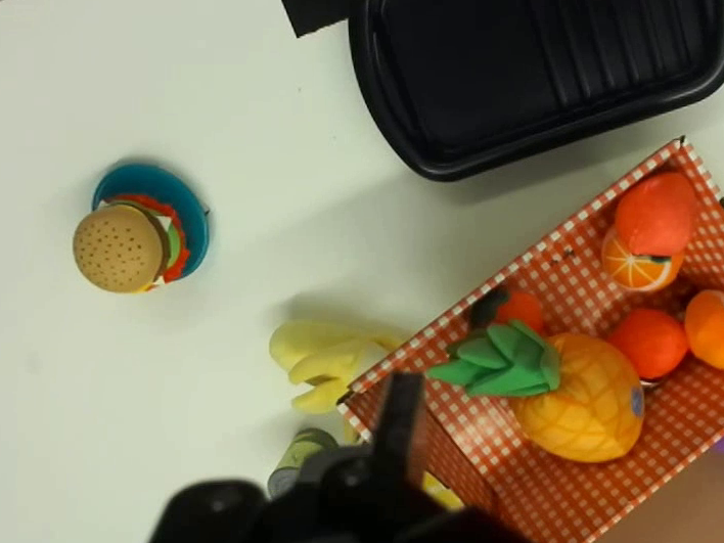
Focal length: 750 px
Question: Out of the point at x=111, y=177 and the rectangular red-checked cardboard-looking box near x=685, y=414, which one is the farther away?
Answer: The point at x=111, y=177.

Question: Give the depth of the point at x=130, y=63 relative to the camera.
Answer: It's roughly 60.9 cm from the lens.

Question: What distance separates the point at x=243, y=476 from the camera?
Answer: Approximately 71.6 cm.

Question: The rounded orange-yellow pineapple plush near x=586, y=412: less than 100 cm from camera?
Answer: Yes.

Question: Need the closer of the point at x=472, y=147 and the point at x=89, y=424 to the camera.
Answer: The point at x=472, y=147 is nearer.

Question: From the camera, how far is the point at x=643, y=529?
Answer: It's roughly 56.5 cm from the lens.

